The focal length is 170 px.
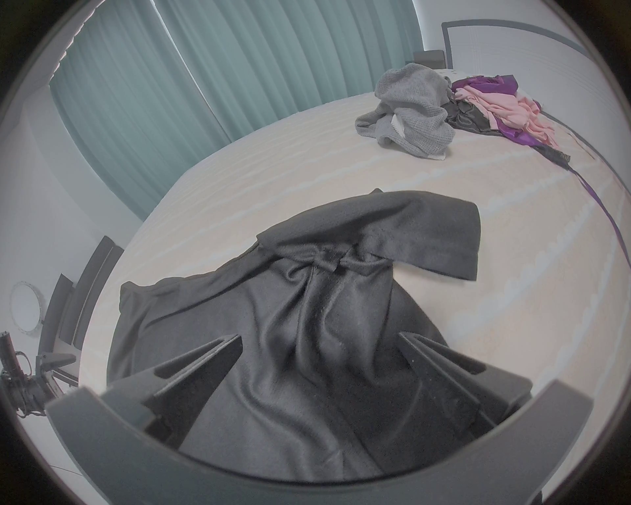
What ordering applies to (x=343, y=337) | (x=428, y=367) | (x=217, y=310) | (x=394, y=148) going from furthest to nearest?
(x=394, y=148) > (x=217, y=310) > (x=343, y=337) > (x=428, y=367)

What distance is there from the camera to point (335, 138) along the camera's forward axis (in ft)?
1.082

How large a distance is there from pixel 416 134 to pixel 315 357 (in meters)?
0.281

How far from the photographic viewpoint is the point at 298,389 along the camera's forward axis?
0.092 meters

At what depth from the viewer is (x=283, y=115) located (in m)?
1.076

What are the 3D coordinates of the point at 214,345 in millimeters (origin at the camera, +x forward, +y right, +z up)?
(72, -51, -47)

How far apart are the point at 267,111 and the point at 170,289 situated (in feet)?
4.657

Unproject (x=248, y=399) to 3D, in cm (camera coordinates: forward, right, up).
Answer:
(9.5, -4.8, -10.6)

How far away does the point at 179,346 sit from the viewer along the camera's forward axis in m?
0.137

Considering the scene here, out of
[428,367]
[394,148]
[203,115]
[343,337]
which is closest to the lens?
[428,367]

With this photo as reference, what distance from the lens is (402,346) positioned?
84 millimetres

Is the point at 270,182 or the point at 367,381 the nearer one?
the point at 367,381

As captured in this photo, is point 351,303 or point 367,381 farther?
point 351,303

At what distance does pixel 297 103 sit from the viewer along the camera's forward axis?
3.322 ft

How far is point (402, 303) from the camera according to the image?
101 millimetres

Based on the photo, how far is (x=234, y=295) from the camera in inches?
5.91

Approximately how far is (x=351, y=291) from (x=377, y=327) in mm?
31

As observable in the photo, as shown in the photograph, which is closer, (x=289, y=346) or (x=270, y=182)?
(x=289, y=346)

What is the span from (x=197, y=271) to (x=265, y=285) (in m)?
0.137

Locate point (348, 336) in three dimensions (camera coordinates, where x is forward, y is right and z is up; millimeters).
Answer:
(103, 22, -54)

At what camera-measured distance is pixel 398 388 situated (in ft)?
0.250

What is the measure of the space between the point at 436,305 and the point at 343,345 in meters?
0.070
